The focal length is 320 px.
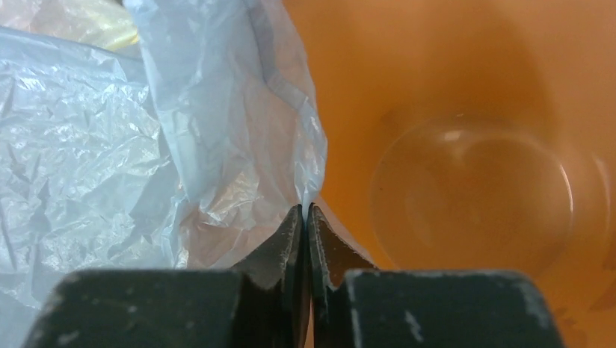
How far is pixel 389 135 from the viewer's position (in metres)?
0.349

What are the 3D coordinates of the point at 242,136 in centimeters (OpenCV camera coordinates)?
(-4.2, -2.4, 20.8)

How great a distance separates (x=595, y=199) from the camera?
0.273 meters

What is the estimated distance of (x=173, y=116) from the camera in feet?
0.704

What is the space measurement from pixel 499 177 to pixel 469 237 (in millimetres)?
65

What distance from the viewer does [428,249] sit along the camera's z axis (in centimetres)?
32.5

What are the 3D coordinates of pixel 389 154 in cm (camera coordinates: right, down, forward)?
(9.0, -2.1, 35.4)

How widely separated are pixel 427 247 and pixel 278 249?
27.1cm

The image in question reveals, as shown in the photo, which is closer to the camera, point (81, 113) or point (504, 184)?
point (504, 184)

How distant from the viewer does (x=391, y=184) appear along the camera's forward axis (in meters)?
0.348

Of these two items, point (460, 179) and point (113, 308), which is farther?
point (460, 179)

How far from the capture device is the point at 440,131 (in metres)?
0.336

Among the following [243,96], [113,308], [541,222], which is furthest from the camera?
[541,222]

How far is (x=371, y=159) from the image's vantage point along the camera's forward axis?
0.351 metres

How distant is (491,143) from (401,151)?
0.086 metres

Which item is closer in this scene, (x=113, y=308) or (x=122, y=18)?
(x=113, y=308)

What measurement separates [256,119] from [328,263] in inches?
5.59

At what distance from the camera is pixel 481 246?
30.6 cm

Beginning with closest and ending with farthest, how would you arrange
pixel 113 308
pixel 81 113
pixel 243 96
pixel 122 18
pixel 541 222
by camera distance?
pixel 113 308, pixel 243 96, pixel 541 222, pixel 81 113, pixel 122 18

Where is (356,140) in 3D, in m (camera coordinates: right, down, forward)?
(0.052, -0.036, 0.340)

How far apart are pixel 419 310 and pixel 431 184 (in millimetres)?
324

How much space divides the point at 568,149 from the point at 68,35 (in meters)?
0.622

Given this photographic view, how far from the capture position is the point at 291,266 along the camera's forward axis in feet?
0.269
